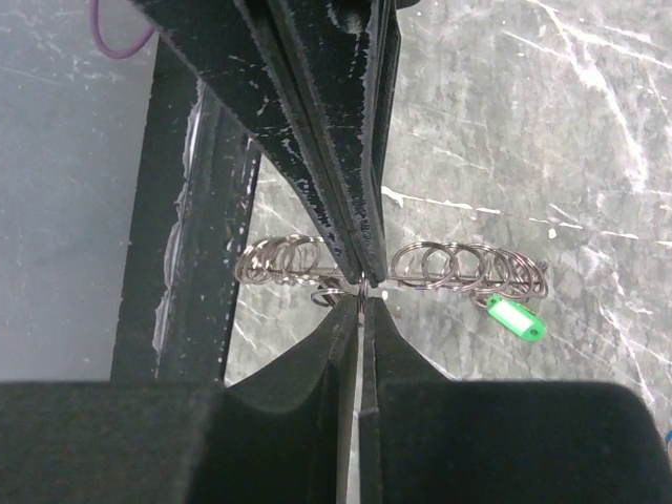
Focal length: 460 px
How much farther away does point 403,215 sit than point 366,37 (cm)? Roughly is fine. Point 403,215 is farther by 29 centimetres.
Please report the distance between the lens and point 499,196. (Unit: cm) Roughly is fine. About 35 centimetres.
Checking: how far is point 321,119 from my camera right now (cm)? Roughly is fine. Roughly 10 centimetres from the viewpoint.
